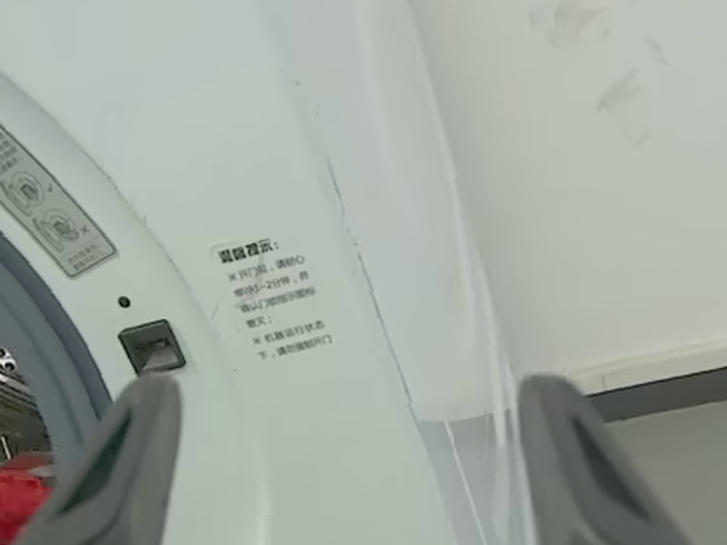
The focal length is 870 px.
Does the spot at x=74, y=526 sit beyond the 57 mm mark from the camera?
yes
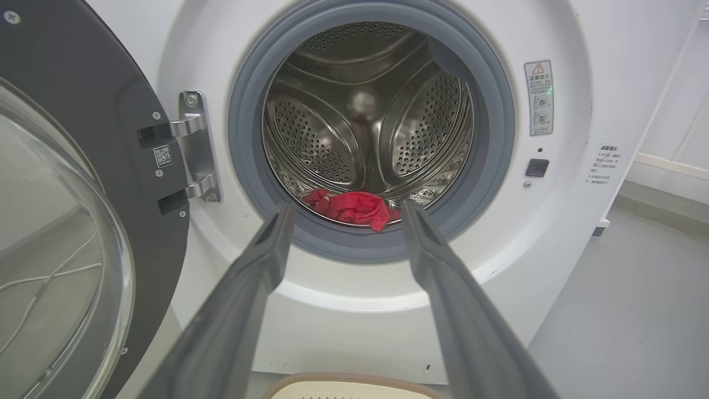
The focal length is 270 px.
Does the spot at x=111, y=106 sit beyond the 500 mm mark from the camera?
no
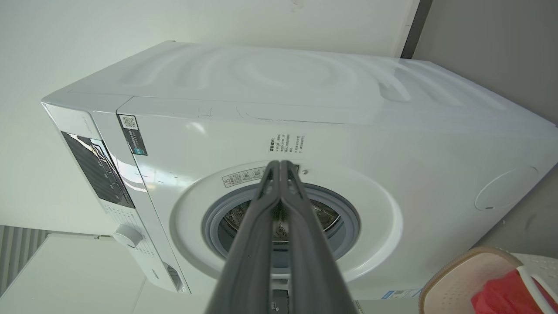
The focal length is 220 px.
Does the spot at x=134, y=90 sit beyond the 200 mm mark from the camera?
yes
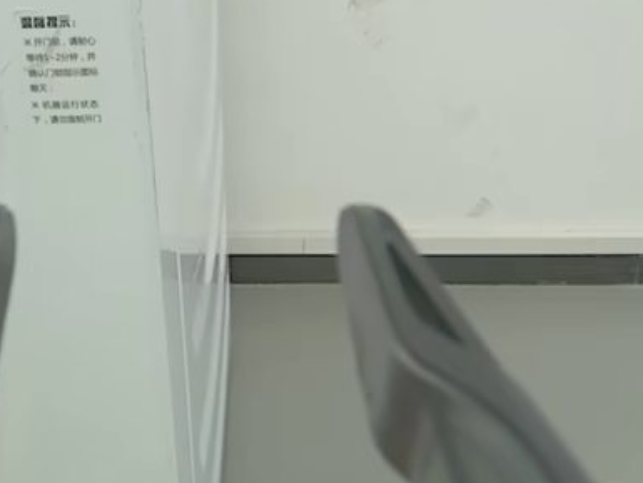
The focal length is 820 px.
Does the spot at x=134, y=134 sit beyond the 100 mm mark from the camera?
yes
